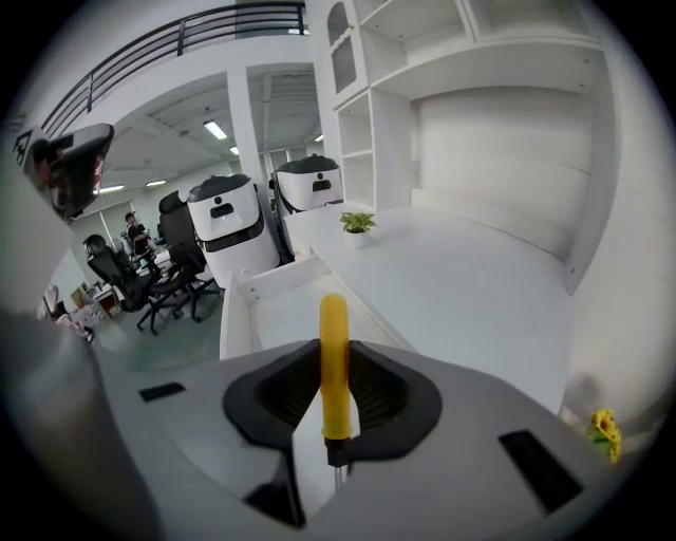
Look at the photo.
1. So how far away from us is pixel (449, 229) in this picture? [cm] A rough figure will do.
43 centimetres.
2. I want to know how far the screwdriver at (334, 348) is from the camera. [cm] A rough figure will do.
About 10 centimetres from the camera.
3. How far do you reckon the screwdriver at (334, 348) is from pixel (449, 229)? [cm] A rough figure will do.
Looks like 51 centimetres.
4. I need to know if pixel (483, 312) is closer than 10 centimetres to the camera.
no
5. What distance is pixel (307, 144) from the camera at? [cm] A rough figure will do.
480 centimetres or so.
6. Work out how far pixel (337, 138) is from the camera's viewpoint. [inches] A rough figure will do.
It's about 51 inches away.
